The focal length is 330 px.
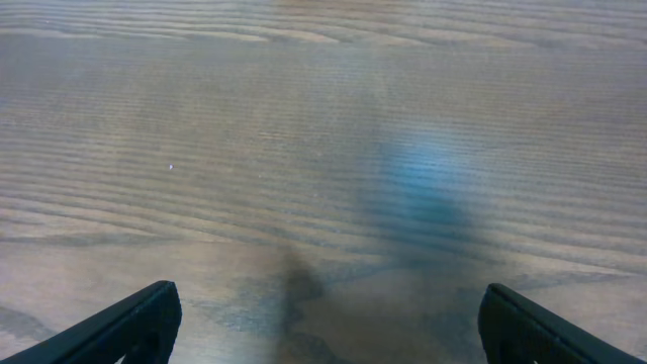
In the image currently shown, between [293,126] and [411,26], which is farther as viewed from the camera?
[411,26]

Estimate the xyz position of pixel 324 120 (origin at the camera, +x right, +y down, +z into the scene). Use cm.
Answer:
(-0.1, -4.4, 23.6)

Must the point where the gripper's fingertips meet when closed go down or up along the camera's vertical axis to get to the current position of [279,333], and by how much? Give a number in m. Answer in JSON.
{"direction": "down", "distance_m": 0.045}

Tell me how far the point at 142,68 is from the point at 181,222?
0.157 meters

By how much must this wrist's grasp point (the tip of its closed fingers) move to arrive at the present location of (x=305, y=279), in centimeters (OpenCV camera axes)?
(-1.0, 2.0, 8.8)

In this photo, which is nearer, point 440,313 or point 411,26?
point 440,313

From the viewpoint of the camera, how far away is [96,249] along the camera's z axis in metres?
0.199

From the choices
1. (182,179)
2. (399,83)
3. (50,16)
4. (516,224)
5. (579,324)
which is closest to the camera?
(579,324)

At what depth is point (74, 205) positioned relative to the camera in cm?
21.5

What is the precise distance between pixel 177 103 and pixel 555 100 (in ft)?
0.918

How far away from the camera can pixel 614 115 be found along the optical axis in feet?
0.729

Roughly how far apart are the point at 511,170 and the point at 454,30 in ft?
0.454

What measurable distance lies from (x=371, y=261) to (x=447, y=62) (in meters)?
0.172

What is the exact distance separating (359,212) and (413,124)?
0.254ft

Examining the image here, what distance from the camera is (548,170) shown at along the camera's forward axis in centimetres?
20.5

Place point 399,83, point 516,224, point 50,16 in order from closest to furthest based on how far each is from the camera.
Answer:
1. point 516,224
2. point 399,83
3. point 50,16

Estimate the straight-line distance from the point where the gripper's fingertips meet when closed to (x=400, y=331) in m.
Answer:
0.092

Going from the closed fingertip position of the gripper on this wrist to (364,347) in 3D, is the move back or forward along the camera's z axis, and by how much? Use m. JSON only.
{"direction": "forward", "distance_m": 0.069}

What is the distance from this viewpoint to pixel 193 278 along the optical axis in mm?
187

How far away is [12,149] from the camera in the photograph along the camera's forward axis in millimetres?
242

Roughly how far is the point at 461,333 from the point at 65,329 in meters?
0.212

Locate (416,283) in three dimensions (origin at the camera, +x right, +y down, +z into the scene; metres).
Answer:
(0.049, 0.055, 0.178)

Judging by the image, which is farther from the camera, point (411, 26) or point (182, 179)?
point (411, 26)

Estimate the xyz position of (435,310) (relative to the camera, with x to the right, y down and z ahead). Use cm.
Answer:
(5.7, 6.7, 17.0)

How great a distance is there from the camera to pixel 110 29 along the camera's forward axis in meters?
0.305

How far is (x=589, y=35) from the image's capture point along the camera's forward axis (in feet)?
0.858

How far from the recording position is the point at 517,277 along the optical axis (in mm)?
175
